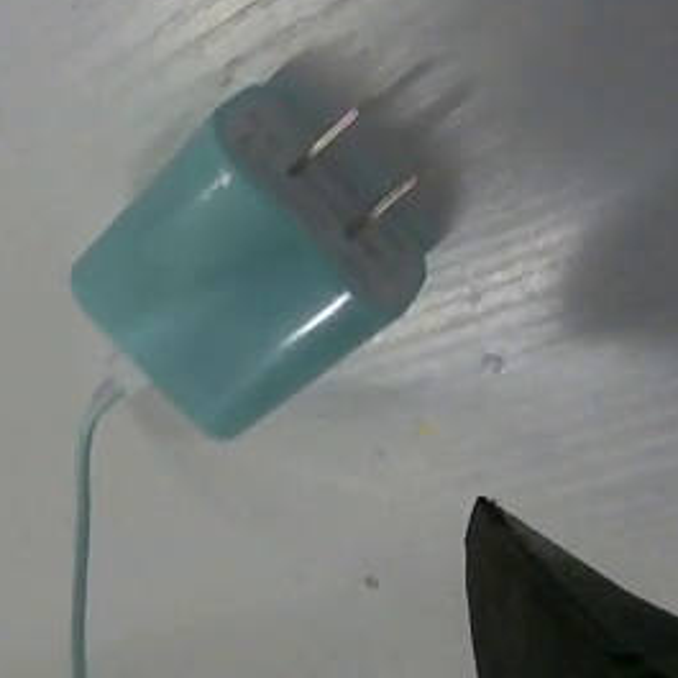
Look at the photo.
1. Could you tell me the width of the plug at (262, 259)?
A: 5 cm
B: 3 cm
A
